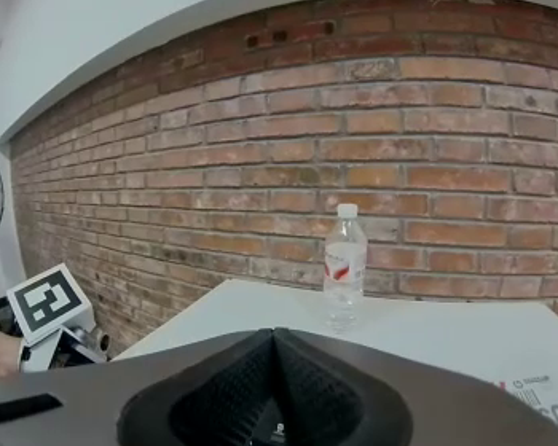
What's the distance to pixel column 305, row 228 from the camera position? ~56.4 cm
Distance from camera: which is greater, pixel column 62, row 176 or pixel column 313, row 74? Pixel column 62, row 176
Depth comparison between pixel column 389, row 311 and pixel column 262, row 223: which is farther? Pixel column 262, row 223
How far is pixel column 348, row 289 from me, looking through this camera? ~38.3 cm
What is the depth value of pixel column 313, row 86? ~50.2 cm
